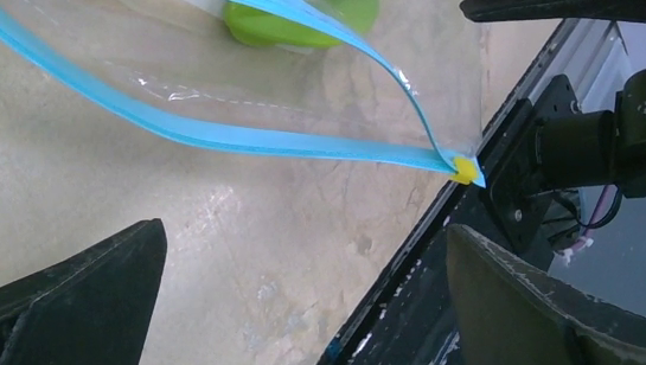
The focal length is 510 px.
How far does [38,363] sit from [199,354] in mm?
168

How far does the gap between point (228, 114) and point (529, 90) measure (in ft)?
1.06

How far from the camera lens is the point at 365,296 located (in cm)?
31.8

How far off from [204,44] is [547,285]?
0.21 meters

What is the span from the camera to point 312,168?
0.30 m

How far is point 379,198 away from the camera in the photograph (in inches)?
13.10

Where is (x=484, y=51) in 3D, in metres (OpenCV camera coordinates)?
(0.139, -0.113, 0.431)

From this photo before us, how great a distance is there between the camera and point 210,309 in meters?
0.25

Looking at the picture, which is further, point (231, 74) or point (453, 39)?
point (453, 39)

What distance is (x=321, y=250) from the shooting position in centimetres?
29.7

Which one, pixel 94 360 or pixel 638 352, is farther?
pixel 94 360

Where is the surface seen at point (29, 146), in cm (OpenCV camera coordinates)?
(-11.7, -1.5, 20.3)

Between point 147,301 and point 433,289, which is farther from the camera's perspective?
point 433,289

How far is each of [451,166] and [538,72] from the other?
0.31 meters

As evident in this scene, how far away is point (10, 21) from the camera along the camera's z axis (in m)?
0.15

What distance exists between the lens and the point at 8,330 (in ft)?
0.25

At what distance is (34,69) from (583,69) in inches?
21.20

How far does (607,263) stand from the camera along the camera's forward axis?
0.54m

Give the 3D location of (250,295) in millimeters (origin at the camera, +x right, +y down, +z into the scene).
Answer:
(-37, 57, 265)

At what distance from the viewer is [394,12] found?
0.35 meters

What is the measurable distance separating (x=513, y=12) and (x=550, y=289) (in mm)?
128

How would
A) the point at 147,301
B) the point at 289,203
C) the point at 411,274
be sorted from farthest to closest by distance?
1. the point at 411,274
2. the point at 289,203
3. the point at 147,301

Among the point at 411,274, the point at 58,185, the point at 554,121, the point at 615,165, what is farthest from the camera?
the point at 554,121
